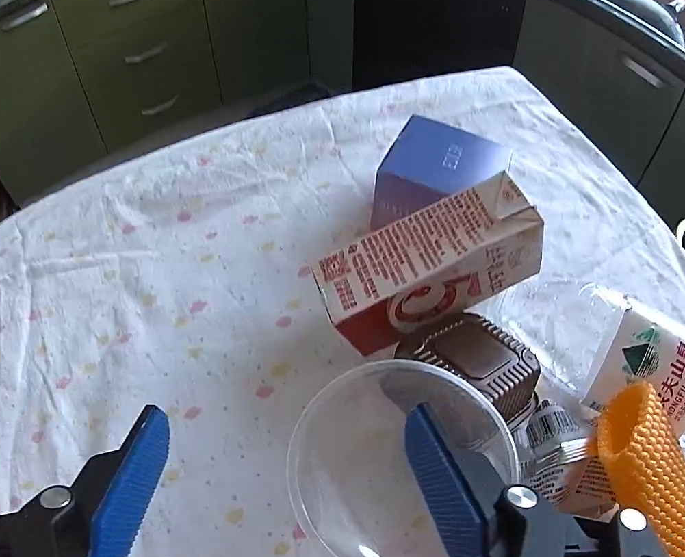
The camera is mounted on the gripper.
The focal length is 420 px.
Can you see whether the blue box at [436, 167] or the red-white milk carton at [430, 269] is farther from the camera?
the blue box
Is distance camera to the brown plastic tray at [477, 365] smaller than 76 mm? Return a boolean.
false
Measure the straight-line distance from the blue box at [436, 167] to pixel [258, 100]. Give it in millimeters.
about 1539 mm
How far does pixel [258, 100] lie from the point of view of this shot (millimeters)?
about 1589 mm
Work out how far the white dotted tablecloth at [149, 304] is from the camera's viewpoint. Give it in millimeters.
about 246 mm
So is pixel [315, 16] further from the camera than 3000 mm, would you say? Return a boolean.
false
